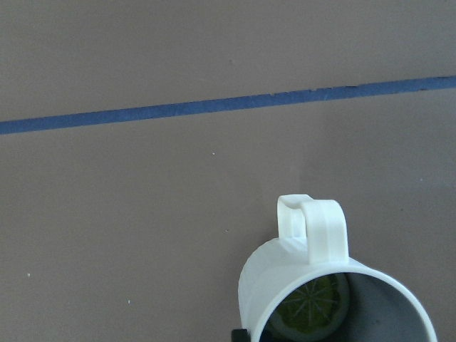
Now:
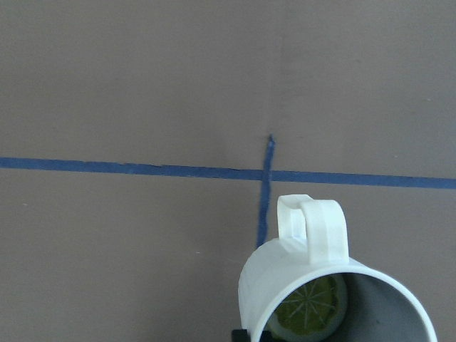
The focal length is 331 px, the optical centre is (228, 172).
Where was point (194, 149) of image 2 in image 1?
[392, 61]
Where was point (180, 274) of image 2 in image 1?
[402, 207]
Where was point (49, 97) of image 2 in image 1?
[222, 29]
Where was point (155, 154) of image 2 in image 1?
[350, 74]
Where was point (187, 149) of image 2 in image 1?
[385, 62]
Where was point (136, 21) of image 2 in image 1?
out of view
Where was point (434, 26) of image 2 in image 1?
out of view
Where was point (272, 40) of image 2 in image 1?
out of view
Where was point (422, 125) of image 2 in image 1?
out of view
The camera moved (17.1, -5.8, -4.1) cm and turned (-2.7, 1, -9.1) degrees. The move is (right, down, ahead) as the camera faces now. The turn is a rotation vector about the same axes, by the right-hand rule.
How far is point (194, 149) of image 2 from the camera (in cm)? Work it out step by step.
Same point in image 1: (392, 61)
Lens distortion: small
Without the rotation = (392, 61) rotated by (2.7, -1, 9.1) degrees = (404, 72)
Shift in x = 404 - 194 = 210 px
Pixels from centre = 404 - 228 = 176 px
Depth = (focal length * move right - pixels from centre * move ahead) / shift = (331 * 17.1 - 176 * (-4.1)) / 210 = (5660.1 - (-721.6)) / 210 = 6381.7 / 210 = 30.4 cm
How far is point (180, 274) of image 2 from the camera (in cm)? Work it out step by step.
Same point in image 1: (402, 207)
Lens distortion: small
Without the rotation = (402, 207) rotated by (2.7, -1, 9.1) degrees = (387, 217)
Shift in x = 387 - 180 = 207 px
Pixels from centre = 387 - 228 = 159 px
Depth = (focal length * move right - pixels from centre * move ahead) / shift = (331 * 17.1 - 159 * (-4.1)) / 207 = (5660.1 - (-651.9)) / 207 = 6312 / 207 = 30.5 cm
